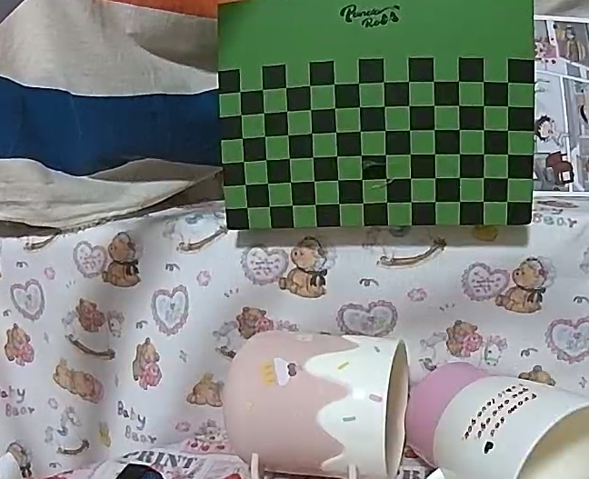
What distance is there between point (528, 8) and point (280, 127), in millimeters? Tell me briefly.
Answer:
Measured point to point, point (528, 8) and point (280, 127) are 149 millimetres apart.
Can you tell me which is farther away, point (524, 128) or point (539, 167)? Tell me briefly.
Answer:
Seen from the camera, of point (524, 128) and point (539, 167) the further one is point (539, 167).
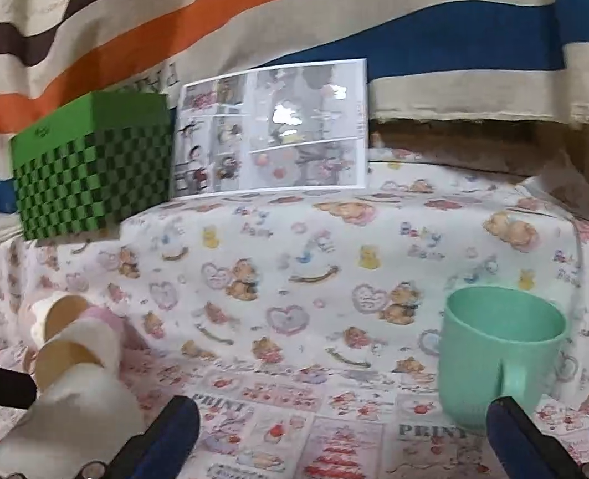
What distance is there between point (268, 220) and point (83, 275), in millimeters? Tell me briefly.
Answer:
Measured point to point, point (268, 220) and point (83, 275) are 237 millimetres apart.
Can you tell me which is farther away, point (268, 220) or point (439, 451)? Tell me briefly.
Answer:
Seen from the camera, of point (268, 220) and point (439, 451) the further one is point (268, 220).
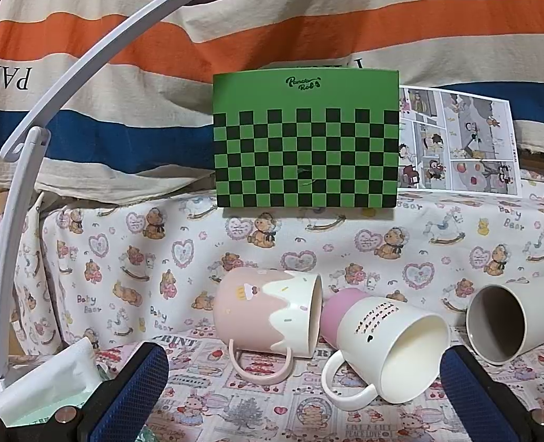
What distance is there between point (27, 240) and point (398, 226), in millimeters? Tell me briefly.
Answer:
Measured point to point, point (27, 240) and point (398, 226) are 478 millimetres apart.
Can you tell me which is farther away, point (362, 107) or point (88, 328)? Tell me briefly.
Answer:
Seen from the camera, of point (362, 107) and point (88, 328) the further one is point (88, 328).
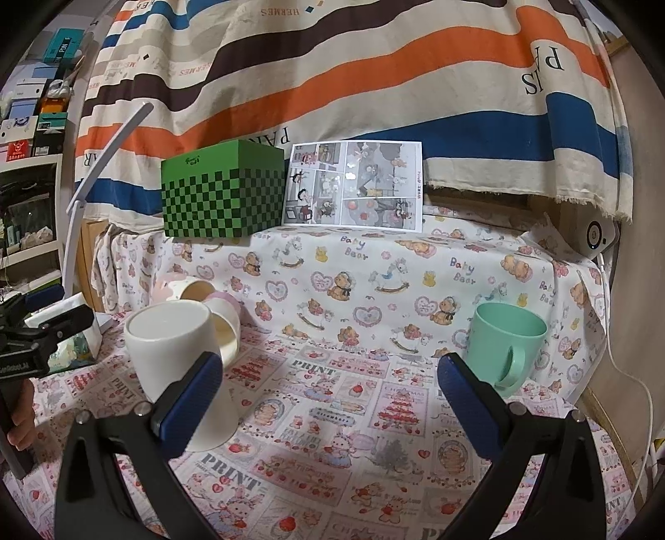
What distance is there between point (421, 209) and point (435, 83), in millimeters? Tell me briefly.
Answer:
Measured point to point, point (421, 209) and point (435, 83) are 201 millimetres apart.
